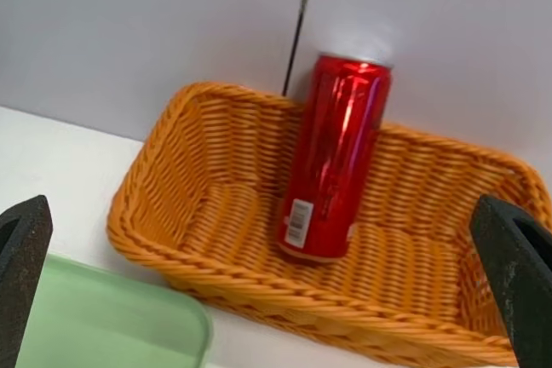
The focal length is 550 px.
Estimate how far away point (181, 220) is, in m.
0.451
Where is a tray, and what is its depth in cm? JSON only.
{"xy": [117, 334], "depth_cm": 39.9}
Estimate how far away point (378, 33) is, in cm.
40.5
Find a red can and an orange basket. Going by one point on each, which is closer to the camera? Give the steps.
Red can: at (348, 87), depth ≈ 38.0 cm
Orange basket: at (405, 317), depth ≈ 32.7 cm
Depths: 32.7 < 38.0
Closer: orange basket
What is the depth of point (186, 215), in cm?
46.1
